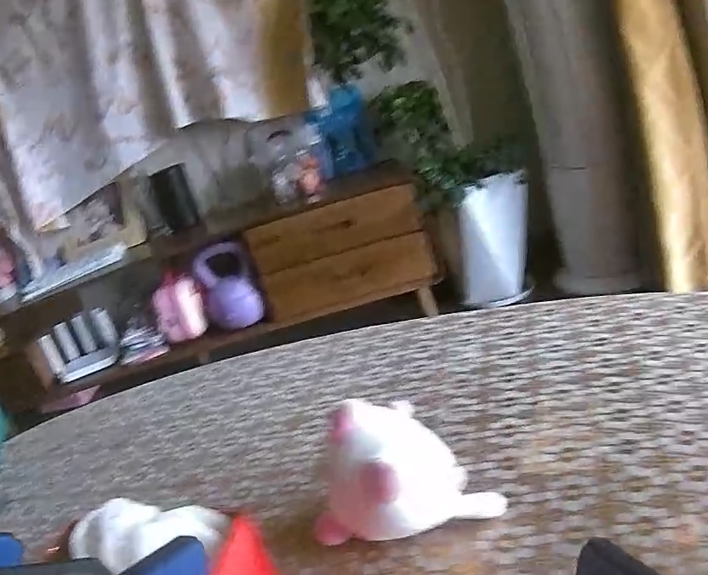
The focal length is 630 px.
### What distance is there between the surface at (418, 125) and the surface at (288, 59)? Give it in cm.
44.7 cm

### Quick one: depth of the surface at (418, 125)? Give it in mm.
1848 mm

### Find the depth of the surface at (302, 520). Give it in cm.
48.7 cm

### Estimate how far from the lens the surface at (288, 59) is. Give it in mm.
1854 mm

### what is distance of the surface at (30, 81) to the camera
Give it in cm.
186.2 cm

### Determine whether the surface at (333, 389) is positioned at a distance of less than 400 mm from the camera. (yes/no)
no

